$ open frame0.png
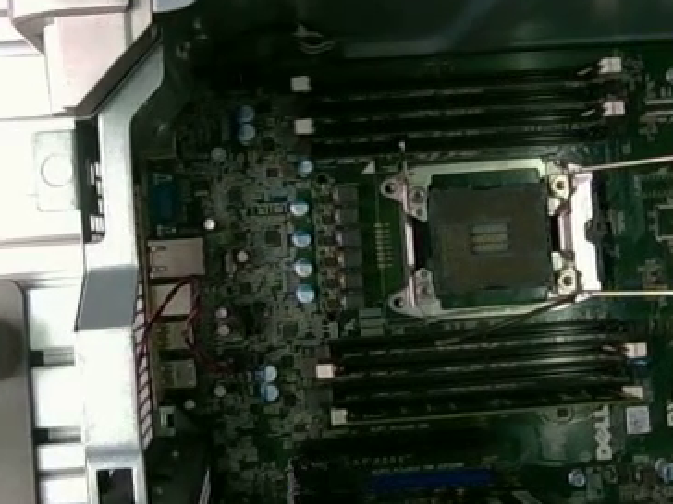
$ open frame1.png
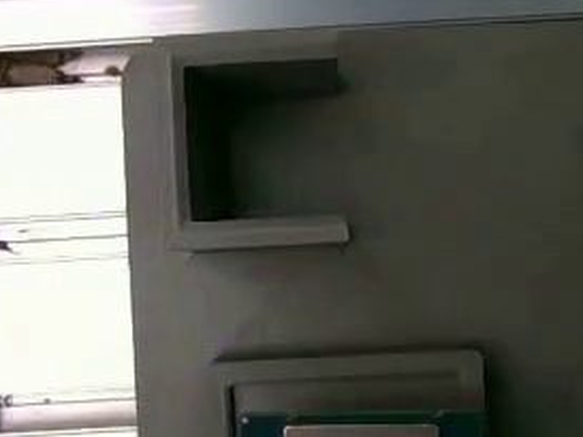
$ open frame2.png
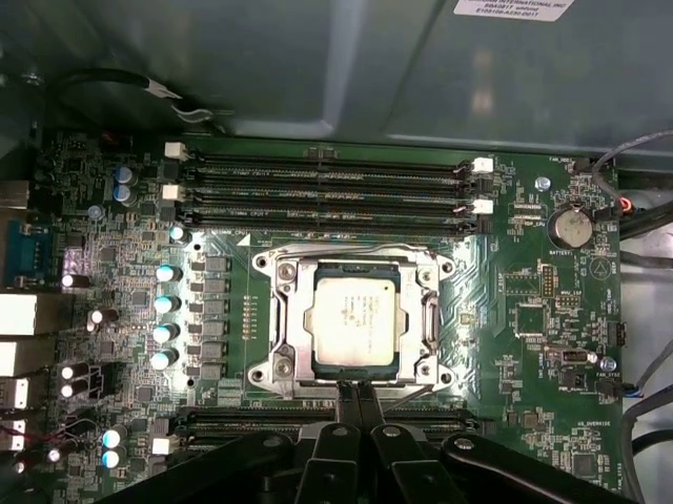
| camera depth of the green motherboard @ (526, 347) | 8.6 inches |
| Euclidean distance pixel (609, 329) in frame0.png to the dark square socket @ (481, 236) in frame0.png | 3.0 inches |
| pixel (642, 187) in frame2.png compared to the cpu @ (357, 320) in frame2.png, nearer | The cpu @ (357, 320) in frame2.png |
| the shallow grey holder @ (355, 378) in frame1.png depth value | 6.9 inches |
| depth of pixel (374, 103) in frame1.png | 7.4 inches |
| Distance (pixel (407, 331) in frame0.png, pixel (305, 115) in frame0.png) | 4.5 inches |
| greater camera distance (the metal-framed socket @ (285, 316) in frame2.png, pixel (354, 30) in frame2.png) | The metal-framed socket @ (285, 316) in frame2.png |
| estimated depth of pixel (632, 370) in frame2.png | 9.3 inches |
